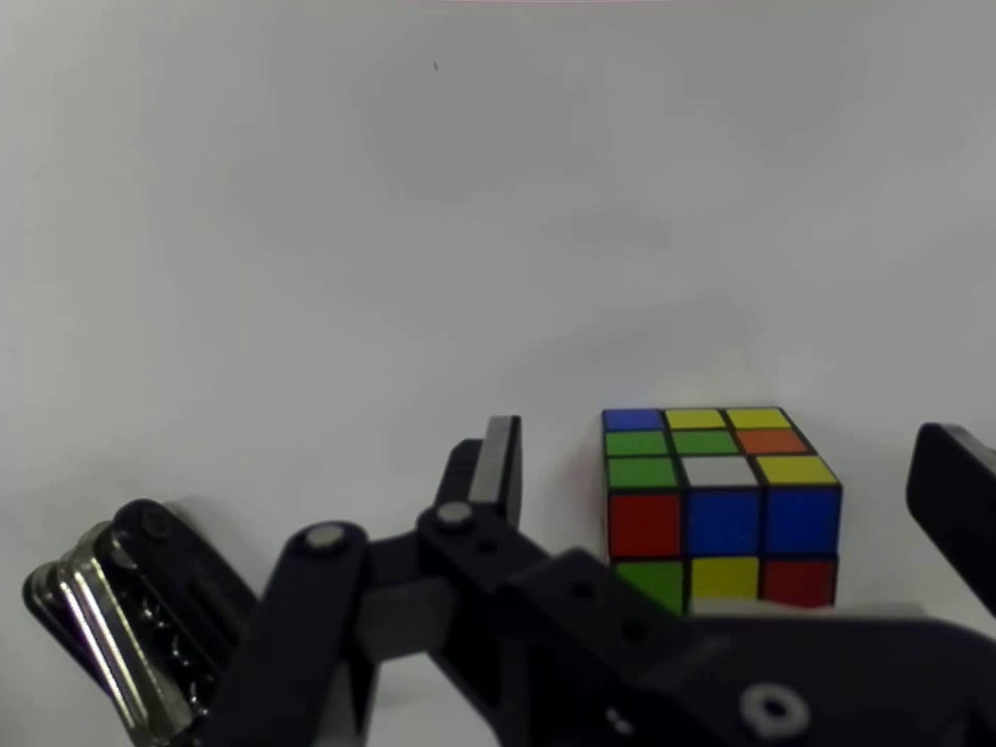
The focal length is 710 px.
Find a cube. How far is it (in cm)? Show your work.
Location: (723, 509)
Endpoints: (605, 512), (841, 507)
Size in pixels = √((841 - 605)² + (512 - 507)²) = 236 px
Real size ≈ 5.3 cm
Depth = focal length · real size / size in pixels = 710 · 5.3 / 236 = 15.9 cm
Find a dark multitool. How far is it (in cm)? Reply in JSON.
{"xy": [157, 612], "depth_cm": 20.8}
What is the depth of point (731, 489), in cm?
16.0
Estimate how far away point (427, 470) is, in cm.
21.6
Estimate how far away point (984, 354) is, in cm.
20.3
